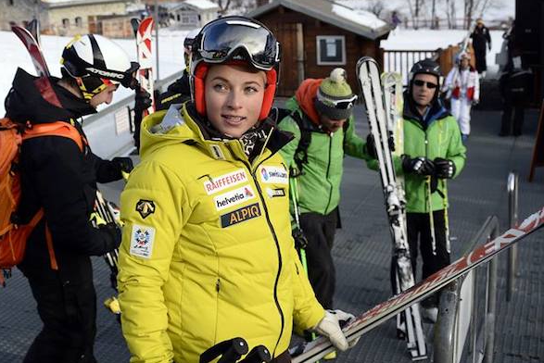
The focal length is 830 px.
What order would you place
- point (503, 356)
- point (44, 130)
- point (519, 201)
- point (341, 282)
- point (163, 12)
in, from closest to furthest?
point (44, 130)
point (503, 356)
point (341, 282)
point (519, 201)
point (163, 12)

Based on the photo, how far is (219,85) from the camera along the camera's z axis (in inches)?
101

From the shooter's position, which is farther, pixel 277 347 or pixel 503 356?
pixel 503 356

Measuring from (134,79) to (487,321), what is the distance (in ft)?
7.12

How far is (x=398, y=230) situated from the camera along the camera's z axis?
5301 millimetres

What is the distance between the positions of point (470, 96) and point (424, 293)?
35.3 ft

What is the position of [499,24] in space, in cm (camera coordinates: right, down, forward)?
(1482, -1021, 5381)

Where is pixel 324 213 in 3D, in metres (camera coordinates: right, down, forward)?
(0.32, 0.20, 5.10)

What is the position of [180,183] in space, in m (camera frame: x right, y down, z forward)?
(-0.27, 0.01, 2.47)

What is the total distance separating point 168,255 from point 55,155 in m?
1.29

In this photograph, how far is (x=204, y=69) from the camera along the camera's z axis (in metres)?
2.58

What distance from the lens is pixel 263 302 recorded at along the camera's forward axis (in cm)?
262

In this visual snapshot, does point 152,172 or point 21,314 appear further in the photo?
point 21,314

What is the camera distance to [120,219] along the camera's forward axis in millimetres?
2522

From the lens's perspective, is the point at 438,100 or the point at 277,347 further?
the point at 438,100

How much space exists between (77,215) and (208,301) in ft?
4.21

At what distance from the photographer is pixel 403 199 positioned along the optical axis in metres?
5.32

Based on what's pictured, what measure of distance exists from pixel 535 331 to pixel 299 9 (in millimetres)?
14192

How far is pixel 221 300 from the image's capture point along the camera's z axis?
8.35 ft

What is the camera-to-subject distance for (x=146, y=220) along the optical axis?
243 centimetres

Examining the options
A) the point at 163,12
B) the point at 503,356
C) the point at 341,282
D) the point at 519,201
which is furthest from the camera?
the point at 163,12

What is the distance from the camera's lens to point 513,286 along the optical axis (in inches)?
246

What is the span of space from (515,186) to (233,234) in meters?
3.97
